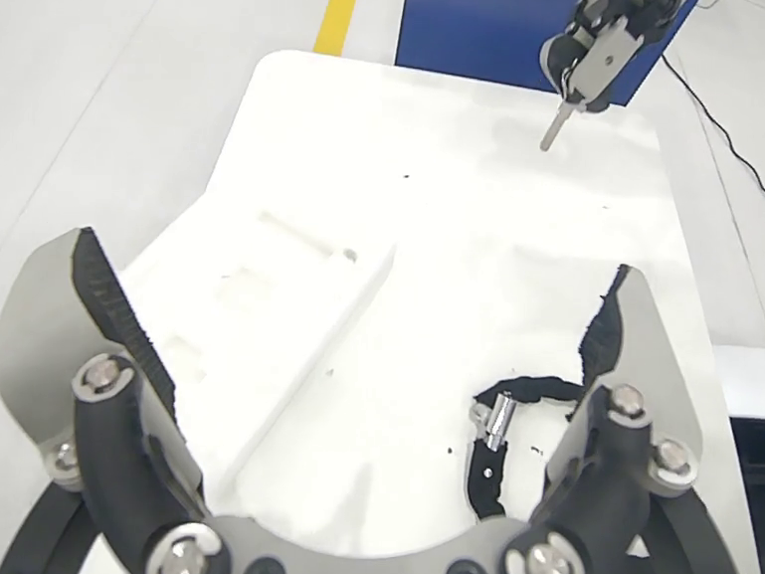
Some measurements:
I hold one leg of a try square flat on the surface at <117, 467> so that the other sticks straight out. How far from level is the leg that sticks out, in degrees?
76

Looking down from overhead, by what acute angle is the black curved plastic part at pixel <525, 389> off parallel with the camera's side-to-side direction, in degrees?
6

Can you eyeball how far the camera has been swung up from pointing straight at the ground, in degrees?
28

